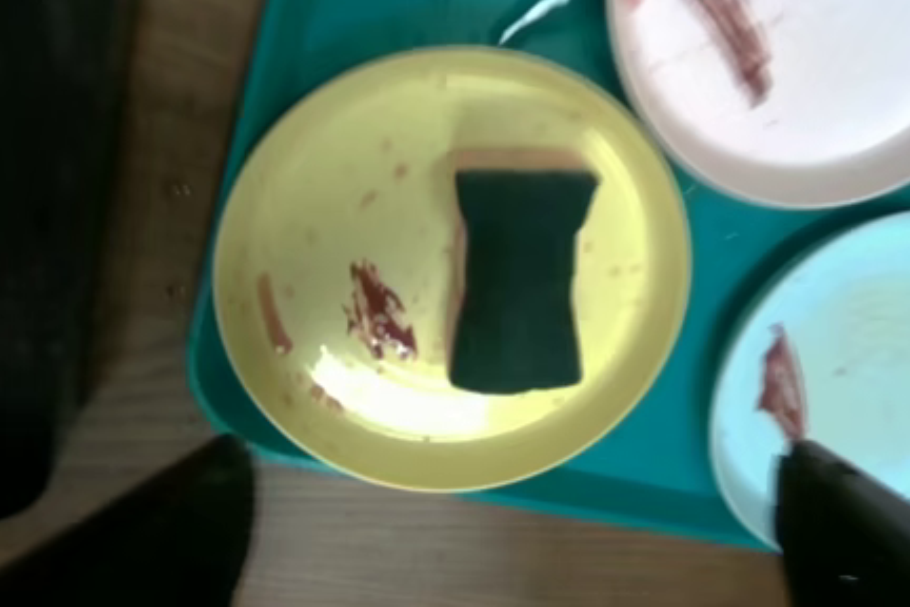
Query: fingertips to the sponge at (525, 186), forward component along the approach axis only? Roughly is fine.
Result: 16 cm
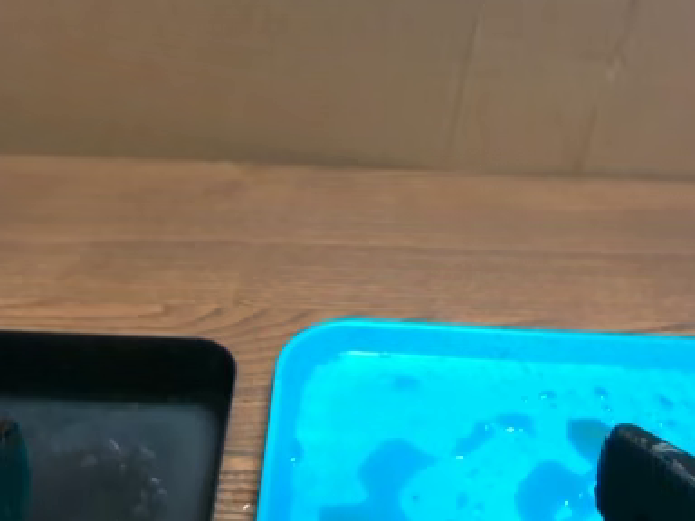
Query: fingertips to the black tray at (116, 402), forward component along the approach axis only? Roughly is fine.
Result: 18 cm
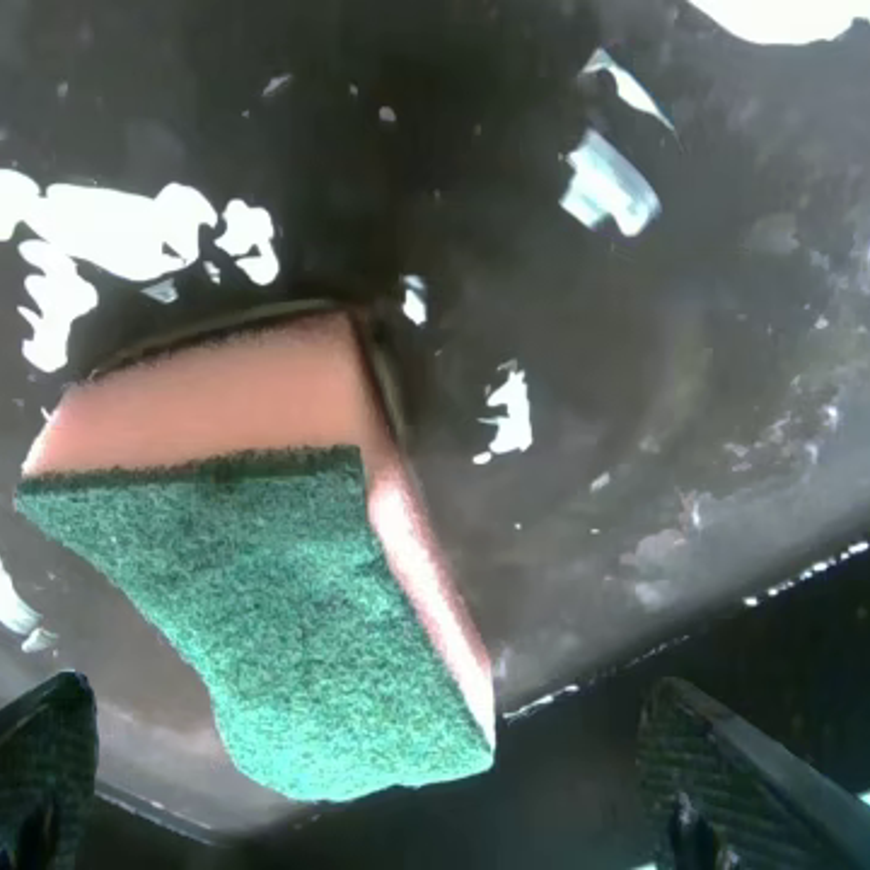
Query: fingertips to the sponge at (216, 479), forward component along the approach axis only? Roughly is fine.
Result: 2 cm
